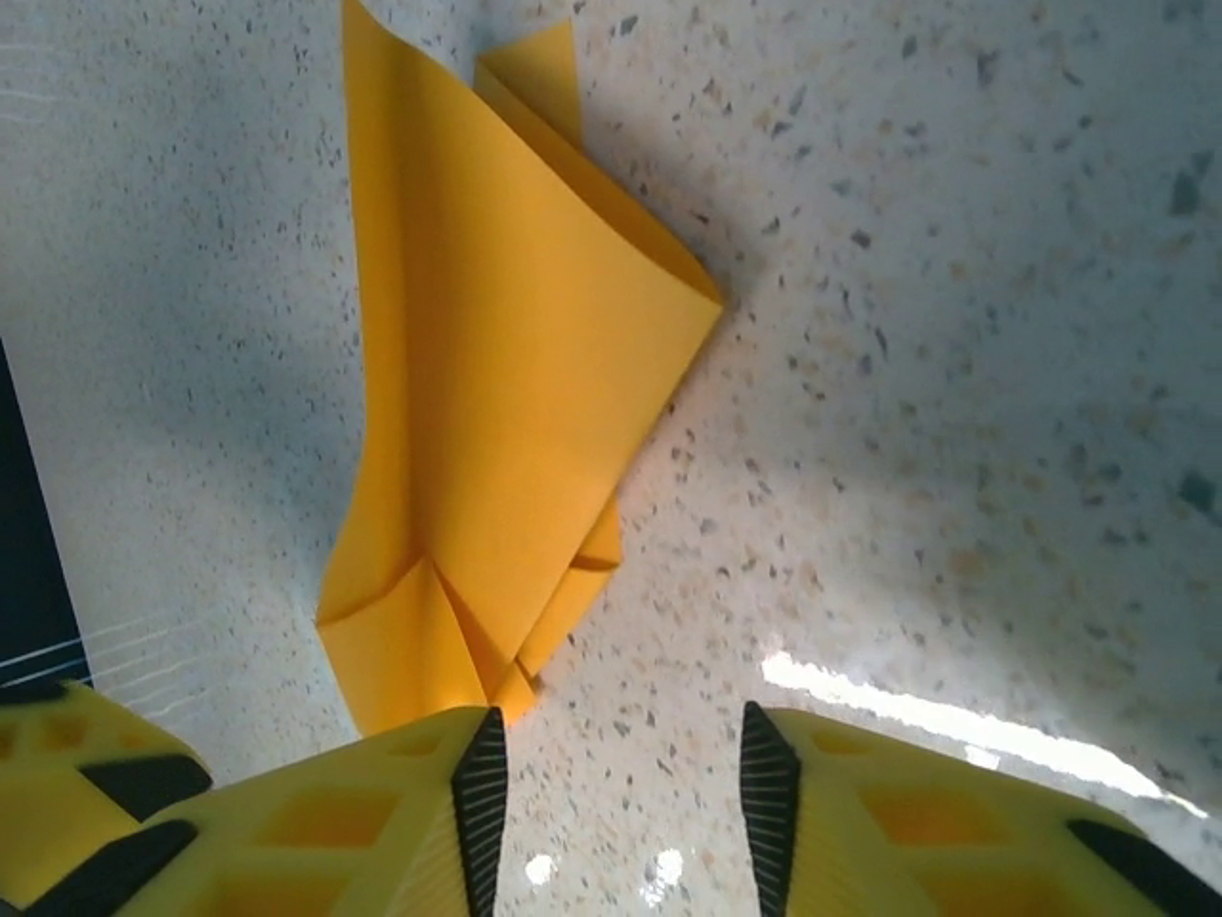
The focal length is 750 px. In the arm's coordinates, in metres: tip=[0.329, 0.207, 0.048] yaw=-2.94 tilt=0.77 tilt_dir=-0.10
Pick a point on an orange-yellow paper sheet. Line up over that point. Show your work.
Orange-yellow paper sheet: at (537, 316)
Spot straight below the gripper: (790, 632)
Offset right in the picture ~ -0.047 m
Offset up in the picture ~ 0.050 m
Picture right, in the arm's axes = (cos(yaw), sin(yaw)) = (cos(-2.94), sin(-2.94)) = (-0.980, -0.200)
Picture up, in the arm's axes = (-sin(yaw), cos(yaw)) = (0.200, -0.980)
Move = offset right * picture right + offset up * picture up = -0.047 * (-0.980, -0.200) + 0.050 * (0.200, -0.980) = (0.056, -0.040) m
Goal = tip + move = (0.329, 0.207) + (0.056, -0.040) = (0.385, 0.167) m
Length of the move = sqrt(0.056**2 + (-0.040)**2) = 0.069 m
Lined up already (within 0.02 m)? 0.069 >= 0.02, so no
